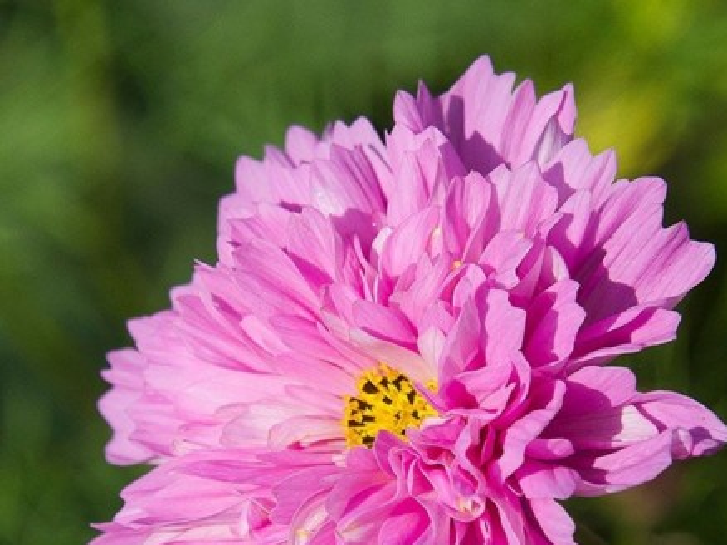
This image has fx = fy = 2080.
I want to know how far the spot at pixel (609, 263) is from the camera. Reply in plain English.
Depth: 20 centimeters.

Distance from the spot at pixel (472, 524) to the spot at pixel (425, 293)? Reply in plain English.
Close to 2 centimeters.

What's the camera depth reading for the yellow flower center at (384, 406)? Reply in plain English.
The camera is 21 centimeters from the yellow flower center at (384, 406).

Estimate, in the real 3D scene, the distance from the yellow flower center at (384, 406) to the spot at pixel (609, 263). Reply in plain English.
Somewhere around 3 centimeters.

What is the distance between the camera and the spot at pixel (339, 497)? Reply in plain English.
That's 20 centimeters.

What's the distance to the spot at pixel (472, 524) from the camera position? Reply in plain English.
Depth: 20 centimeters.

